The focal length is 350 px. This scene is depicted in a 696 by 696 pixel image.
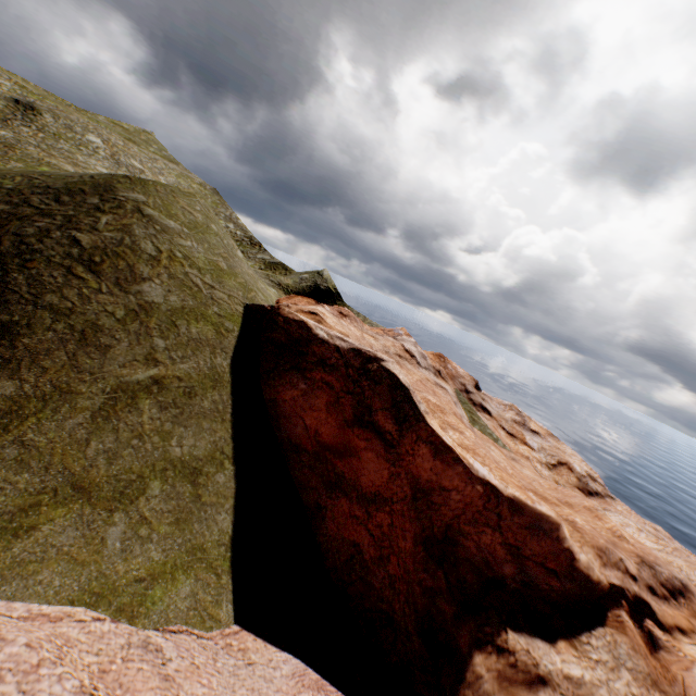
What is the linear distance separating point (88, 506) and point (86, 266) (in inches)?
417

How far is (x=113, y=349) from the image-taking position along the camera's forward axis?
580 inches

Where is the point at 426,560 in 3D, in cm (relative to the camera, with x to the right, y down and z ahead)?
(355, 956, 1566)

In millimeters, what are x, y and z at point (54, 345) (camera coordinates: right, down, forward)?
(-11343, -105, 13469)

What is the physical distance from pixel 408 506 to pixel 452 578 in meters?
3.89

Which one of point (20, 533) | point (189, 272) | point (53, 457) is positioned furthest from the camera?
point (189, 272)

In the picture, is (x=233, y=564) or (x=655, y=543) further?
(x=655, y=543)

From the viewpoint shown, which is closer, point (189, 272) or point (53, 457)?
point (53, 457)

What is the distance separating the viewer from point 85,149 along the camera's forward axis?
126 ft

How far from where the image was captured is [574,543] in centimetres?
1928

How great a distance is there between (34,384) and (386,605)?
16311 mm

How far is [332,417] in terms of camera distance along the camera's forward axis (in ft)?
59.6

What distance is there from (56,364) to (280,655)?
13.3 meters

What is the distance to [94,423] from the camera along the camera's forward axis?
12969 millimetres

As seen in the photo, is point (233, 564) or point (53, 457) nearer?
point (53, 457)

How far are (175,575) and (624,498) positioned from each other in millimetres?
87166

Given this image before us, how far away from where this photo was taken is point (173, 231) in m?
20.0

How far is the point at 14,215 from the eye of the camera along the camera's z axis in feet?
53.5

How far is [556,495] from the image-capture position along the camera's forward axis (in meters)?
25.2

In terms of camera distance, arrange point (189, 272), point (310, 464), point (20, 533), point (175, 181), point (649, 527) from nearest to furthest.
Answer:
point (20, 533)
point (310, 464)
point (189, 272)
point (649, 527)
point (175, 181)

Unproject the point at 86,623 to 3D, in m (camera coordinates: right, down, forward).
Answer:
(-7.28, 7.67, 9.69)

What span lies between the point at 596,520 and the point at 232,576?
2391 centimetres

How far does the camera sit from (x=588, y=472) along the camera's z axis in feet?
113
